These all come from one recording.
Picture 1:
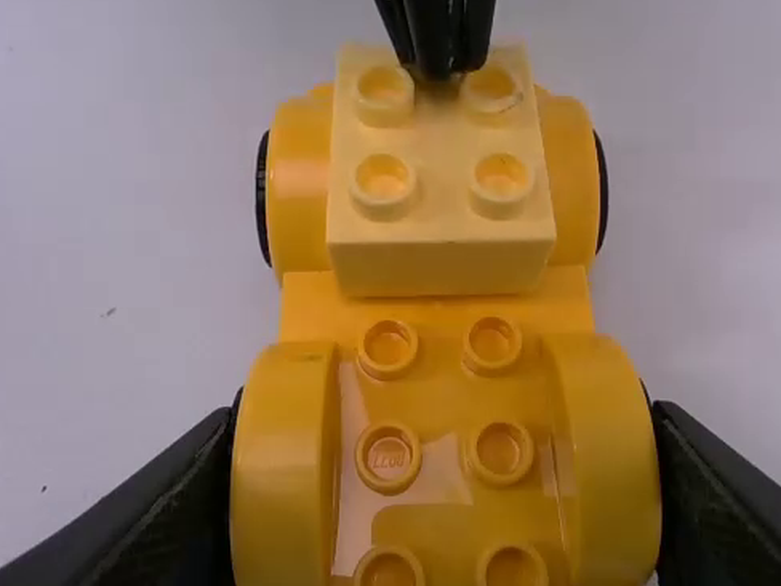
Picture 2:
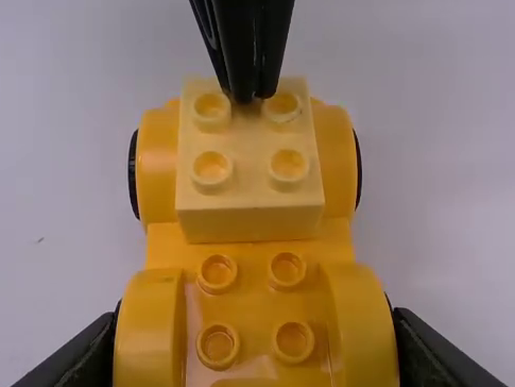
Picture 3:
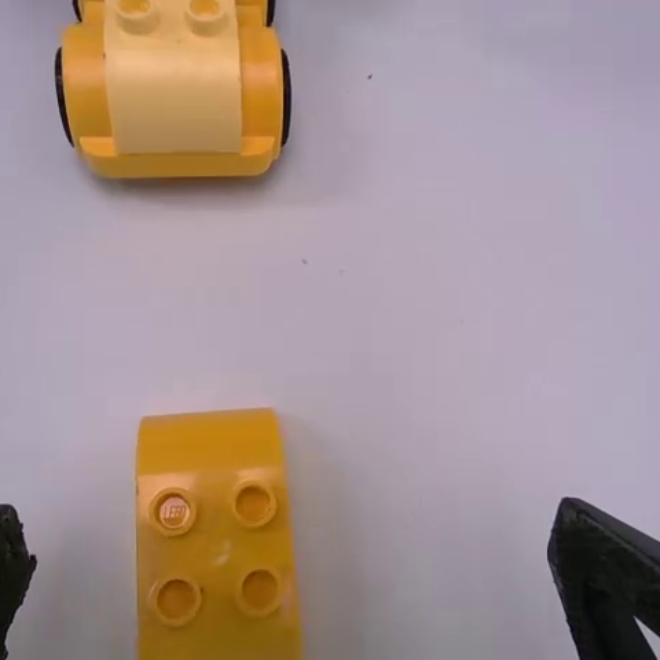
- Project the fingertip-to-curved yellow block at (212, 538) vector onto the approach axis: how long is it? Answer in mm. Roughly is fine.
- 7 millimetres
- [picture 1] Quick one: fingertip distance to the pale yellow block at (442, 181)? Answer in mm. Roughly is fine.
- 40 millimetres
